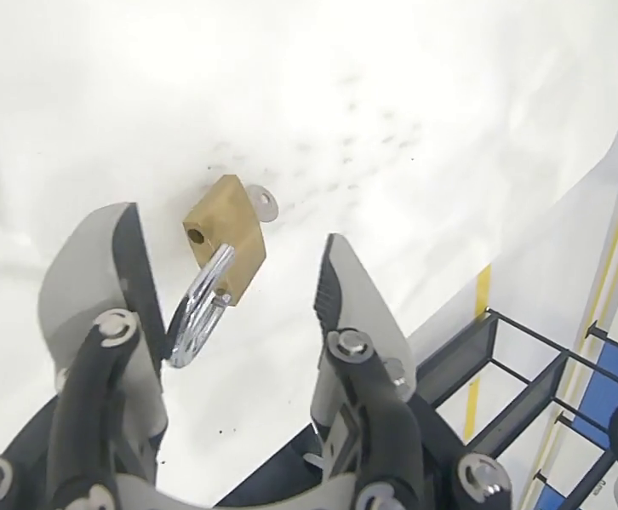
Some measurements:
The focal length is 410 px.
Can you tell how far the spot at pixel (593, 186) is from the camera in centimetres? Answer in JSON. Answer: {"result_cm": 253.5}
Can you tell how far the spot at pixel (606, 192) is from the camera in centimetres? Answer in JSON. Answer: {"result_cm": 272.6}
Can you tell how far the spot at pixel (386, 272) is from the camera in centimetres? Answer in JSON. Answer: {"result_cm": 30.6}
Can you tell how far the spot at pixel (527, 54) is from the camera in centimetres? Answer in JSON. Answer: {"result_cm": 29.5}
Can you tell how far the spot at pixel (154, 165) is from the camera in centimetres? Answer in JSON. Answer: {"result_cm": 15.6}
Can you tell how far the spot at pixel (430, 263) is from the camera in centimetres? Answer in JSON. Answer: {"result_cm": 34.4}
